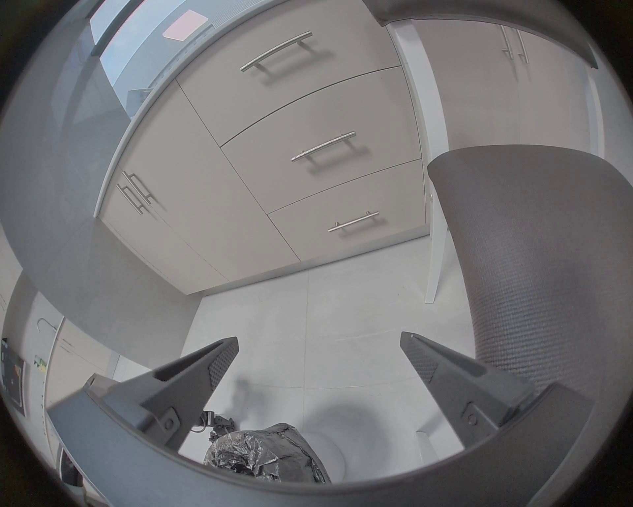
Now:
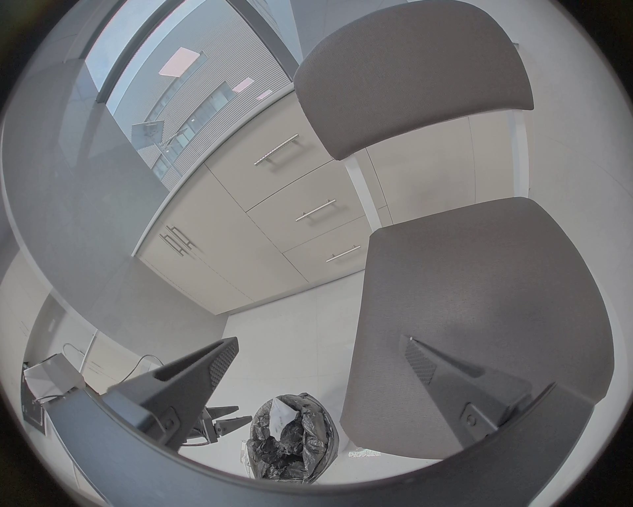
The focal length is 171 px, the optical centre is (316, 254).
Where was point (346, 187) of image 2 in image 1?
[370, 119]
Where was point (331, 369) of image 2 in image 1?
[324, 380]
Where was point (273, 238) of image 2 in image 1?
[256, 189]
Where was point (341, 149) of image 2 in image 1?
[393, 4]
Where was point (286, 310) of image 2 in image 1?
[269, 295]
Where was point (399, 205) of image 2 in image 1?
hidden
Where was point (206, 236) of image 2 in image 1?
[169, 186]
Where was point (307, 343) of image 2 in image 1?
[292, 341]
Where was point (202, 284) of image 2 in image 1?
[168, 255]
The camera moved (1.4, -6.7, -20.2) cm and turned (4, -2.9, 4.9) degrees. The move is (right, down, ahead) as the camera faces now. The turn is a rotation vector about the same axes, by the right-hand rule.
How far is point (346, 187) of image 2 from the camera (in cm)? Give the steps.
In image 1: (370, 119)
Lens distortion: too large to triangulate
Estimated depth ≈ 52.0 cm
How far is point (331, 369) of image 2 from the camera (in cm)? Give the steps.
In image 1: (324, 380)
Lens distortion: too large to triangulate
Estimated depth ≈ 59.3 cm
